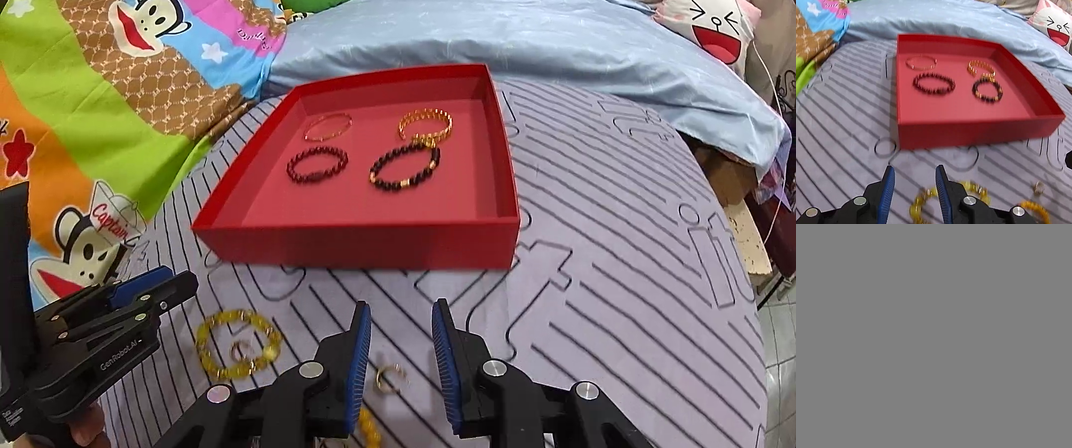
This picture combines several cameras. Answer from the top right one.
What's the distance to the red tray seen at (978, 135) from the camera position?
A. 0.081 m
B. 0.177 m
B.

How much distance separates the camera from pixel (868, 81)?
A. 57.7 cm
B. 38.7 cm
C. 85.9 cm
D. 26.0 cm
D.

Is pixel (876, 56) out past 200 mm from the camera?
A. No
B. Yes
B.

